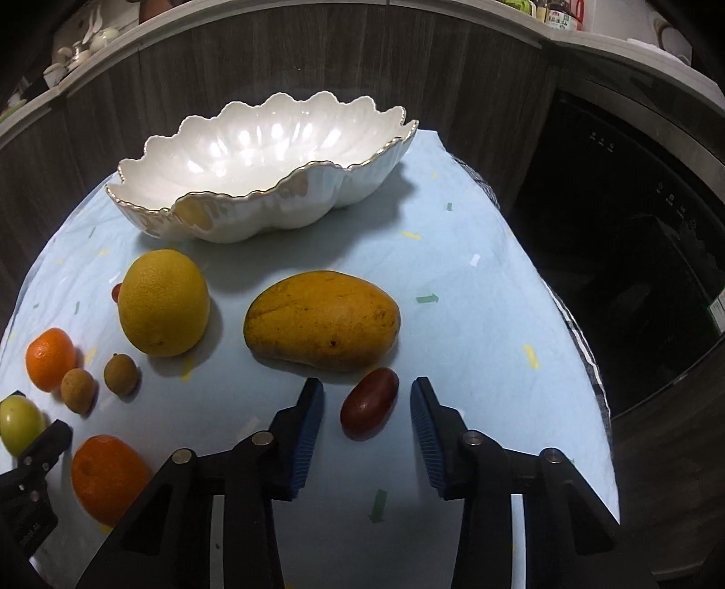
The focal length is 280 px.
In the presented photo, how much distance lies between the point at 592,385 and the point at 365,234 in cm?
19.2

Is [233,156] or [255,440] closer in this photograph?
[255,440]

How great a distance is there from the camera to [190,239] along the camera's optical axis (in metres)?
0.171

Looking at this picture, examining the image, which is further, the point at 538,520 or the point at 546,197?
the point at 546,197

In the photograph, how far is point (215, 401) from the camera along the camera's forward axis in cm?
11.8

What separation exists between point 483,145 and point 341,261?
0.619 metres

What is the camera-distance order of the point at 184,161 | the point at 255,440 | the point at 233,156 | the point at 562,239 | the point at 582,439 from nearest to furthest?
the point at 255,440, the point at 582,439, the point at 184,161, the point at 233,156, the point at 562,239

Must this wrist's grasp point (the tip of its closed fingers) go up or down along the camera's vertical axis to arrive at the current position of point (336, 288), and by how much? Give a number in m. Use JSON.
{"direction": "up", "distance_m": 0.047}

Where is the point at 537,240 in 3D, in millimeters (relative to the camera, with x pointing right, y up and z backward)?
(419, 177, -574)

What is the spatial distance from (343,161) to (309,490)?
28.2 cm

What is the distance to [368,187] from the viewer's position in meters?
0.176

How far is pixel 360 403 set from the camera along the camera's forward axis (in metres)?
0.110

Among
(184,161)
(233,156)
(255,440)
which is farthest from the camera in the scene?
(233,156)

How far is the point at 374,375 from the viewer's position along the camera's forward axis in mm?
120

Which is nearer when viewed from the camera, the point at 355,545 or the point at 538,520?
the point at 538,520

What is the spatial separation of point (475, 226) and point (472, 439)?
0.590 ft

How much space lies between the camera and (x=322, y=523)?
0.089m

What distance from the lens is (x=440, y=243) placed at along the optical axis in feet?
0.637

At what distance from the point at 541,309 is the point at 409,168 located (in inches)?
7.83

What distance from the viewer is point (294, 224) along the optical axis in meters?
0.166

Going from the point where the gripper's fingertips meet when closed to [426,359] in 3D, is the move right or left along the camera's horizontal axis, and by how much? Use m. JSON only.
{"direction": "right", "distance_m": 0.030}

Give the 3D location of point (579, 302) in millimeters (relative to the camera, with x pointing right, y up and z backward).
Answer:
(429, 21, -443)

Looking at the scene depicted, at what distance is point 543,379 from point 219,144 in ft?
1.298

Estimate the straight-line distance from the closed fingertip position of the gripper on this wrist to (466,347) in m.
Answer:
0.058

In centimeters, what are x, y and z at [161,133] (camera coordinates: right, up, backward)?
(-53.3, 46.5, -46.4)

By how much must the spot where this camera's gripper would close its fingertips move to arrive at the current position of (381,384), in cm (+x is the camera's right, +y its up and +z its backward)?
(0.6, 0.6, 1.3)

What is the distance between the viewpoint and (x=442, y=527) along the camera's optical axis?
0.089m
